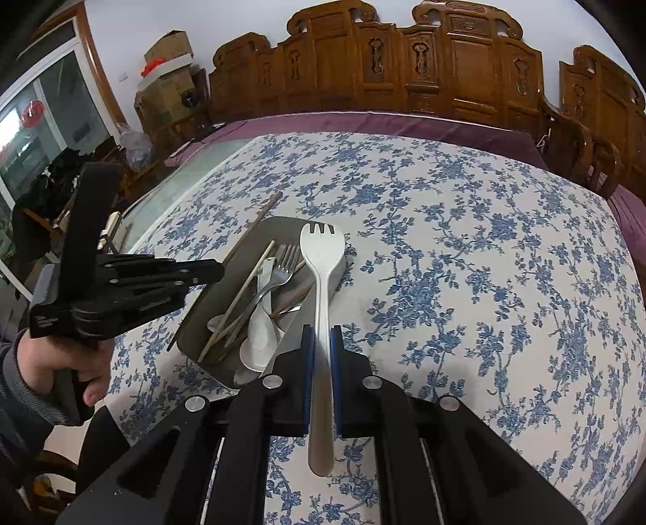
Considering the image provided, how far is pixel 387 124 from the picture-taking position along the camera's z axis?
34.40 inches

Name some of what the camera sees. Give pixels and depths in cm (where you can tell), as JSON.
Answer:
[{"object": "fork", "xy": [283, 263]}, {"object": "white spork", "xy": [322, 259], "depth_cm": 14.6}]

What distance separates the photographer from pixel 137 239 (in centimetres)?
51.4

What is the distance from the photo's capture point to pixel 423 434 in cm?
6.4

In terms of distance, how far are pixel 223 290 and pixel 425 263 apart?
0.838 ft

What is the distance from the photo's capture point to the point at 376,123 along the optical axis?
0.898 meters

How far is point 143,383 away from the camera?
0.855 ft

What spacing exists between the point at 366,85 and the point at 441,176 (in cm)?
94.5

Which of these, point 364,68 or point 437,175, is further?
point 364,68

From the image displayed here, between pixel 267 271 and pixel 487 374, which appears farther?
pixel 267 271

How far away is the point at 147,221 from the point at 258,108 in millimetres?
1226

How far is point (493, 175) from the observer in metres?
0.383

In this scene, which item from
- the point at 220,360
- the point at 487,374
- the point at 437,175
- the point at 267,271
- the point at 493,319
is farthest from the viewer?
the point at 437,175

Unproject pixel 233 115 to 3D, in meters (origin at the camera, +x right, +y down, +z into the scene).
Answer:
(-0.639, -1.139, 1.465)

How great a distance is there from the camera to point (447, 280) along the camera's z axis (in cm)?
27.3

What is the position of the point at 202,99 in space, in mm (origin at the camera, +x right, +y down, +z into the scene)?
(-889, -1287, 1360)

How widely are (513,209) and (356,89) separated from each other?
1.085m

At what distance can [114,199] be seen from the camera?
10.5 centimetres
